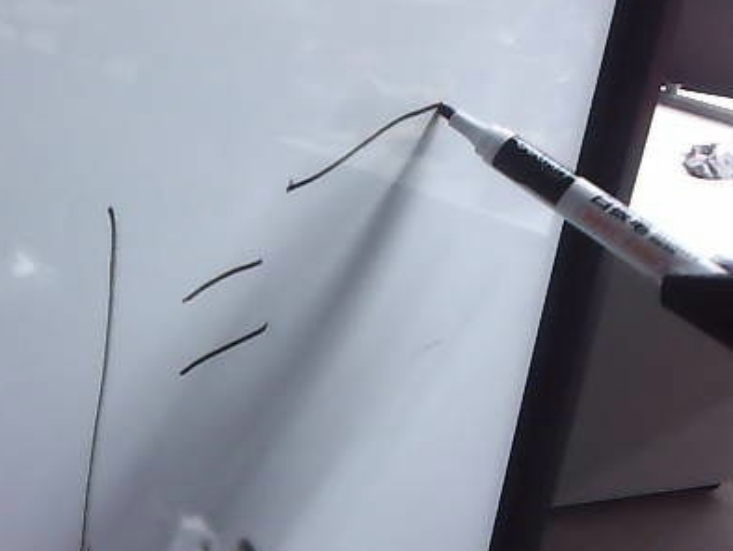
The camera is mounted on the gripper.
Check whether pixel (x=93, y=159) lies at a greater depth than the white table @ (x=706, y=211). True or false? False
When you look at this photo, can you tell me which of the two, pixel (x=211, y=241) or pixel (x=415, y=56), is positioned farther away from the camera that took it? pixel (x=415, y=56)
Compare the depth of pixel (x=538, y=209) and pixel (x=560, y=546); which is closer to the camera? pixel (x=538, y=209)
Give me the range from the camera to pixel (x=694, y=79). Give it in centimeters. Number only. 154.6
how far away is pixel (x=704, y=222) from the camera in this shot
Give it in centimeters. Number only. 105.3
